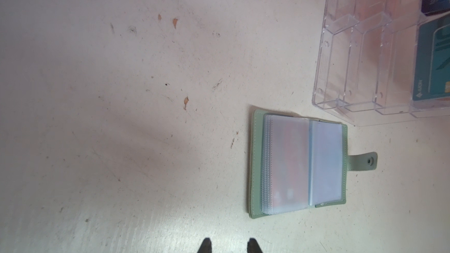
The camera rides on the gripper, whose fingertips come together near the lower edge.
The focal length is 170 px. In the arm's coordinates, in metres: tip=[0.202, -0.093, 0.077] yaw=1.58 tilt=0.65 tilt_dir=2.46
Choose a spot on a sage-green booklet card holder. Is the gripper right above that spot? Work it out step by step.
Sage-green booklet card holder: pixel (300, 159)
Spot straight below the gripper: (193, 213)
Error right in the image ≈ 0.119 m
Error up in the image ≈ 0.044 m
Image right, in the arm's axes = (cos(yaw), sin(yaw)) = (cos(1.58), sin(1.58)) = (-0.009, 1.000)
Image up, in the arm's axes = (-sin(yaw), cos(yaw)) = (-1.000, -0.009)
Move = error right * image right + error up * image up = 0.119 * (-0.009, 1.000) + 0.044 * (-1.000, -0.009) = (-0.045, 0.119) m
Target = tip + move = (0.202, -0.093) + (-0.045, 0.119) = (0.157, 0.026) m
Length of the move = sqrt((-0.045)^2 + 0.119^2) = 0.127 m
Lined up (within 0.02 m)? 0.127 >= 0.02, so no
